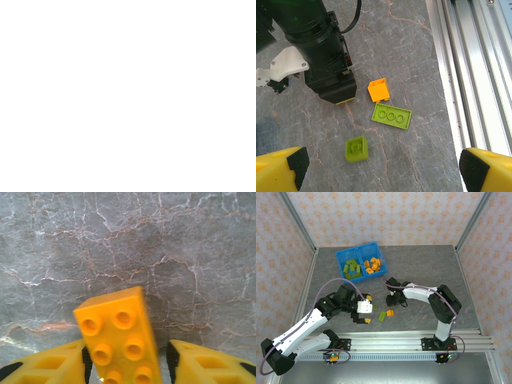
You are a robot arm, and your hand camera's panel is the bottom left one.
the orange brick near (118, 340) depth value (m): 0.072
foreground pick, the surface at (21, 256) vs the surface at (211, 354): surface at (211, 354)
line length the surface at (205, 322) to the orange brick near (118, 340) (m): 0.049
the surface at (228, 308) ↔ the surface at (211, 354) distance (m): 0.027
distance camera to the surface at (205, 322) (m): 0.086
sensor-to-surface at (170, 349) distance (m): 0.087
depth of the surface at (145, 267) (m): 0.083
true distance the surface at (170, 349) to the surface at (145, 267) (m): 0.048
